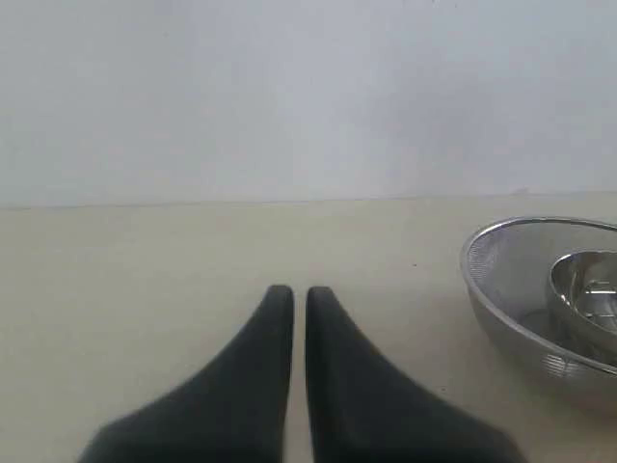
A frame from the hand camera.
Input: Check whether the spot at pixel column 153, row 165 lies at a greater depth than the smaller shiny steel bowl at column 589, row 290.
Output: yes
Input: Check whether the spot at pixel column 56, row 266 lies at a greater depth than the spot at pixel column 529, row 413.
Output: yes
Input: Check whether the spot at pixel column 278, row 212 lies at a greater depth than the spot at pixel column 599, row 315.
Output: yes
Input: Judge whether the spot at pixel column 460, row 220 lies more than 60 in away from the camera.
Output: no
